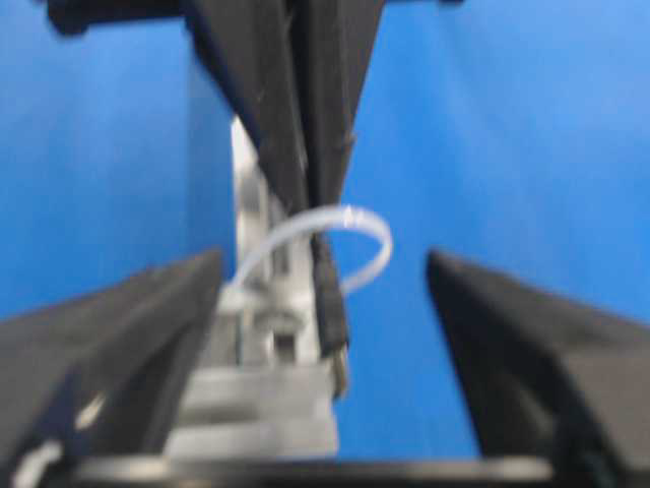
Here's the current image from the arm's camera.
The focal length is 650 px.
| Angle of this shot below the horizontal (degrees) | 58 |
